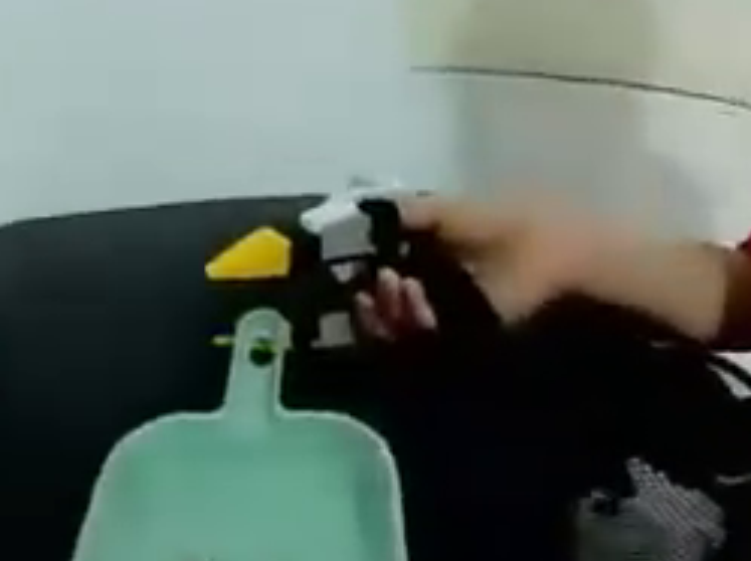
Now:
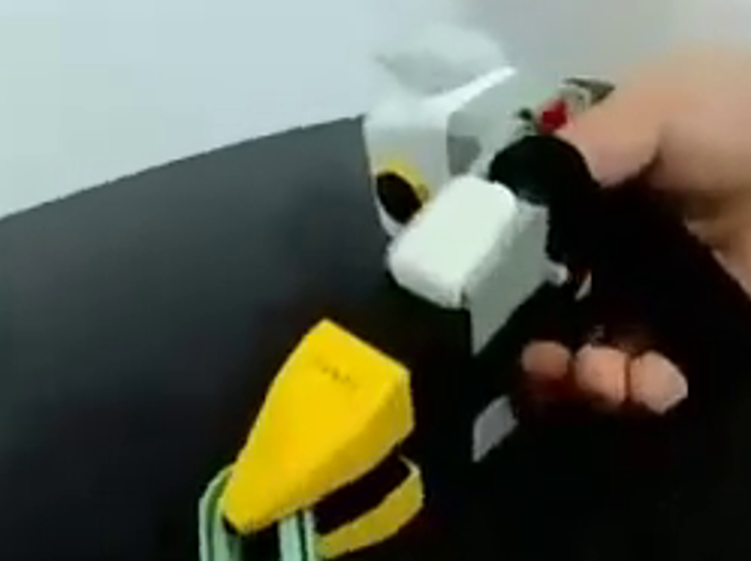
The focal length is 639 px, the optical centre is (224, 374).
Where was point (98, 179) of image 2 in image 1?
[170, 203]
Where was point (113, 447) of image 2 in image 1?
[171, 348]
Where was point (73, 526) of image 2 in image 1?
[145, 378]
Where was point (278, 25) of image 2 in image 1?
[323, 124]
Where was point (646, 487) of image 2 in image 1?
[453, 404]
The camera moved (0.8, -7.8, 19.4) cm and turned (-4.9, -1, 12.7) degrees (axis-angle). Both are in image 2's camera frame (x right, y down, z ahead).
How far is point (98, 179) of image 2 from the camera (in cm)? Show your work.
Same point in image 1: (170, 203)
Lens distortion: too large to triangulate
Depth ≈ 53.4 cm
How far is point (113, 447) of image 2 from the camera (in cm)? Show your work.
Same point in image 1: (171, 348)
Lens distortion: small
Without the rotation = (171, 348) rotated by (4.9, 1, -12.7) degrees = (171, 305)
Shift in y = 305 − 447 = -142 px
Pixels from centre = 305 − 374 = -69 px
Depth = (focal length × move down − pixels from centre × move ahead) ÷ shift = (639 × (-7.8) − (-69) × 19.4) ÷ (-142) = (-4984.2 − (-1338.6)) ÷ (-142) = -3645.6 ÷ (-142) = 25.7 cm
